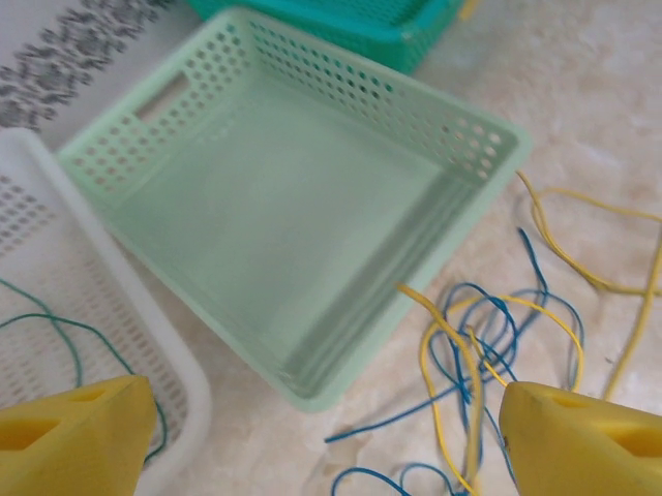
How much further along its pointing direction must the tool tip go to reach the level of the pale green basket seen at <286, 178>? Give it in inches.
The pale green basket seen at <286, 178>: 13.2 inches.
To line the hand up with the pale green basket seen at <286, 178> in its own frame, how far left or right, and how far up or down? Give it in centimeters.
To line the gripper up with the pale green basket seen at <286, 178> in its own frame, it should move 4.2 centimeters left and 4.3 centimeters down.
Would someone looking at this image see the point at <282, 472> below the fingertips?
Yes.
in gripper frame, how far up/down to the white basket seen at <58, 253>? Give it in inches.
The up/down offset of the white basket seen at <58, 253> from the tool axis, in gripper coordinates, is 4.4 inches down.
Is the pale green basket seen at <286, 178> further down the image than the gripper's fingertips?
No.
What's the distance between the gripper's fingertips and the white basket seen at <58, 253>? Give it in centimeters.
I estimate 42.5 centimeters.
